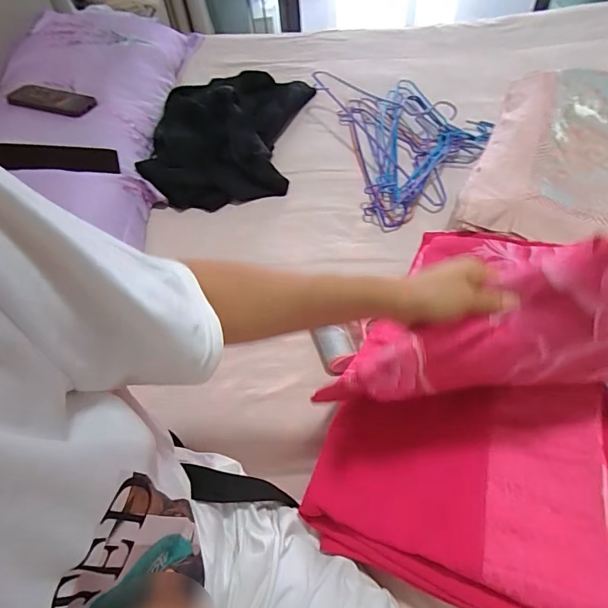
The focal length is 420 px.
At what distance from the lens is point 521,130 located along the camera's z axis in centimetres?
69.7

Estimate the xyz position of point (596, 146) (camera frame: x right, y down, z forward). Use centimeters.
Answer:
(46.9, -25.3, 67.2)

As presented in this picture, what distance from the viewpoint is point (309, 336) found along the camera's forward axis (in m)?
0.613

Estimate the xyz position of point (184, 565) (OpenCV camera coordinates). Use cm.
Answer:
(-8.5, 18.7, 29.9)

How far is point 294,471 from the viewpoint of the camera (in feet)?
1.713

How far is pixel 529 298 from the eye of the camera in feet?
1.185

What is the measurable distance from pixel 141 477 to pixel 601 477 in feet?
1.503

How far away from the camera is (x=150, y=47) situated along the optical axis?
40.61 inches

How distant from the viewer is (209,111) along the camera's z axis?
0.877m

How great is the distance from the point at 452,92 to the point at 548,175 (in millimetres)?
476

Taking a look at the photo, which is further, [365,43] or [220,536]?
[365,43]

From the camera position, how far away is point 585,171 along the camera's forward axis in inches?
25.64

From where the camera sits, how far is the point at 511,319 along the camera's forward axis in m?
0.369

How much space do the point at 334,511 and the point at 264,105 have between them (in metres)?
0.837

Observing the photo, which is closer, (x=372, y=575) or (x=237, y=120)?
(x=372, y=575)

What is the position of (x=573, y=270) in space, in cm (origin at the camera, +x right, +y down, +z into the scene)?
(21.9, -2.7, 34.1)

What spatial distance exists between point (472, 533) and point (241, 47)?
1.191 m

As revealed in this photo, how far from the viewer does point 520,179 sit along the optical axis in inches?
25.06

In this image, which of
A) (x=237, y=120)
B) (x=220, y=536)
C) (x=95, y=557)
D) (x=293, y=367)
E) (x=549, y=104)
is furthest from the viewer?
(x=237, y=120)

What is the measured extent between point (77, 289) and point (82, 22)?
1.141 metres

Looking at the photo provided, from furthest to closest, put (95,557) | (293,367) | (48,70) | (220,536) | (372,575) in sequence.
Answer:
1. (48,70)
2. (293,367)
3. (372,575)
4. (220,536)
5. (95,557)

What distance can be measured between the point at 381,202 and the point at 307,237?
0.494ft

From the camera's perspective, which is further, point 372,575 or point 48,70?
point 48,70
